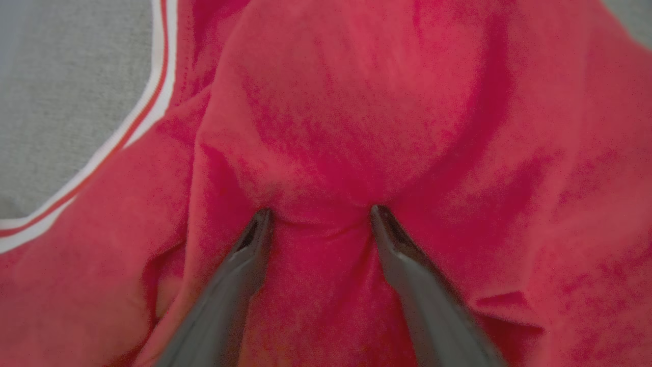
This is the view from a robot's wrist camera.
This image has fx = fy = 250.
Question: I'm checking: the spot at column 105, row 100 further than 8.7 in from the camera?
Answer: No.

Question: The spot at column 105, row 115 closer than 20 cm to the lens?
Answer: Yes.

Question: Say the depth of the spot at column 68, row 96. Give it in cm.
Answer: 13.0 cm.

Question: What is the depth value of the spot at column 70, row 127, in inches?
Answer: 5.1 in.

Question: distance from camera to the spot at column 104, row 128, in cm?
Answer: 12.7 cm.

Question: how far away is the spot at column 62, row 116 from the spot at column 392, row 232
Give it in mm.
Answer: 179 mm.

